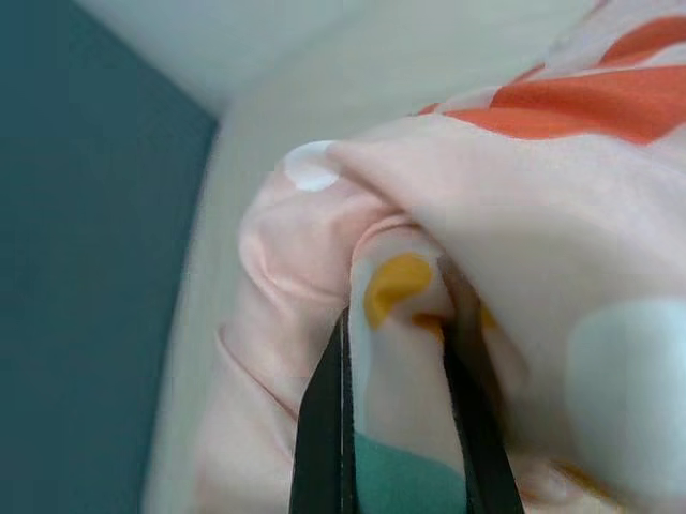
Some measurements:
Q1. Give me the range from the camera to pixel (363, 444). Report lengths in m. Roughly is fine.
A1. 0.06 m.

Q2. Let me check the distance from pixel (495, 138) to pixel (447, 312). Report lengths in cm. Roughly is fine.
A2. 3 cm.

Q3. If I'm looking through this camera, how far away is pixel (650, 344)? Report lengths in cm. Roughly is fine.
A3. 7 cm.

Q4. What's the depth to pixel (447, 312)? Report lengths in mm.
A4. 70 mm.

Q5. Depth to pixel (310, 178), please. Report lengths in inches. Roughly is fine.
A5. 4 in.

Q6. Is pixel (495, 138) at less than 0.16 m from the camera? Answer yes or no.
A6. Yes.

